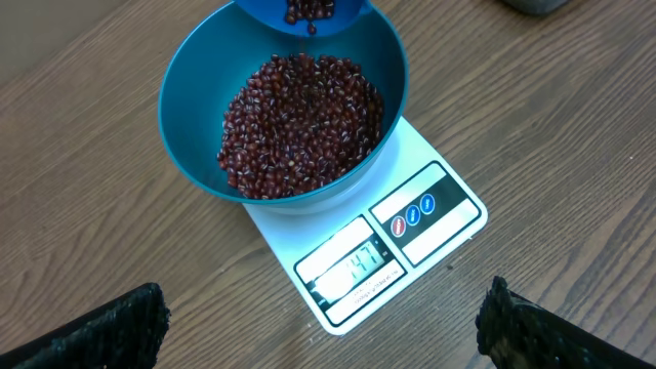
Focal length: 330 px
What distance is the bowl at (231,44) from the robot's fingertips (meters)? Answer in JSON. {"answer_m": 0.235}
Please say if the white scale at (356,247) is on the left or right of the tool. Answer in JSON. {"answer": "right"}
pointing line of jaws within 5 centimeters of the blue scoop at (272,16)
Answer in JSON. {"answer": false}
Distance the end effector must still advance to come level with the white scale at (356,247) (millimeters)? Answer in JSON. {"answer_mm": 138}
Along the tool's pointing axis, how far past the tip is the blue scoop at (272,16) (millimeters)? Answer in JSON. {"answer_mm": 213}
